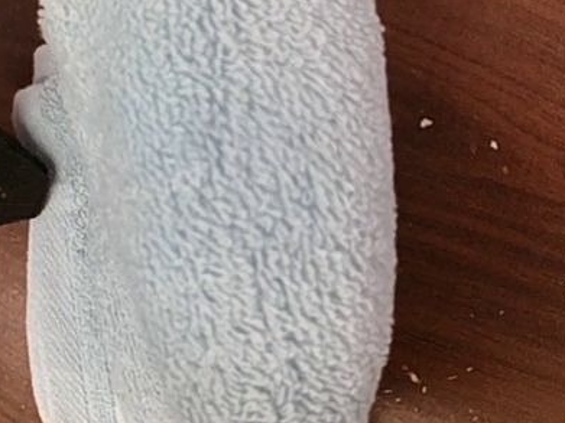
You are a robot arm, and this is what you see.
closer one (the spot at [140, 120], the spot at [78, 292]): The spot at [140, 120].
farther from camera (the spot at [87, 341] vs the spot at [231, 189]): The spot at [87, 341].
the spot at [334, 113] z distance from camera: 62 mm.
